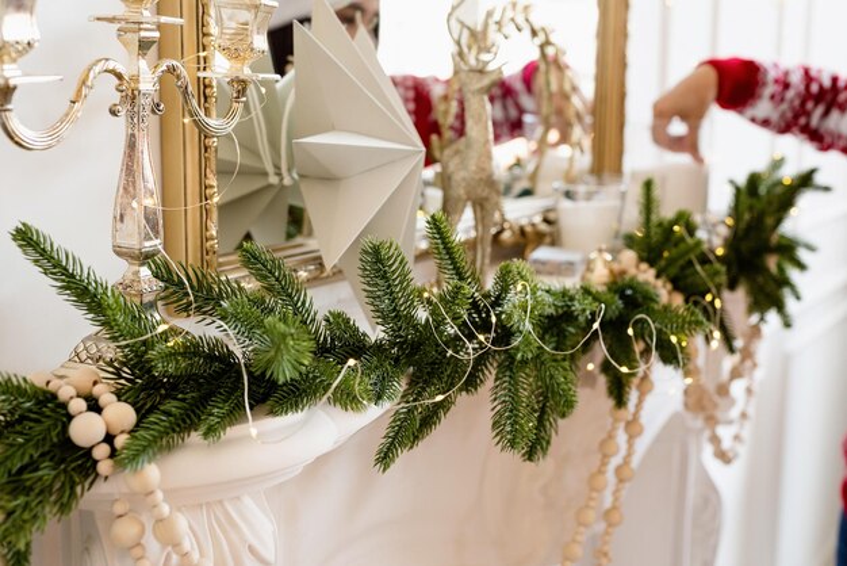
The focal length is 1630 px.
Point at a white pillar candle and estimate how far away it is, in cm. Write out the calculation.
Location: (589, 221)
Opposite edges: (559, 244), (619, 198)
Size in the image = √((619 - 559)² + (244 - 198)²) = 76 px
Real size ≈ 9.8 cm
Distance from the camera = focal length · real size / size in the image = 1630 · 9.8 / 76 = 210.2 cm
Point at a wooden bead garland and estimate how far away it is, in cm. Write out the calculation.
Location: (723, 390)
Opposite edges: (715, 456), (747, 327)
Size in the image = √((747 - 715)² + (456 - 327)²) = 133 px
Real size ≈ 17.6 cm
Distance from the camera = focal length · real size / size in the image = 1630 · 17.6 / 133 = 215.7 cm
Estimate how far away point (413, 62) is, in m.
1.87
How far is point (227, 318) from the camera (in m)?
1.41
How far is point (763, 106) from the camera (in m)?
2.41
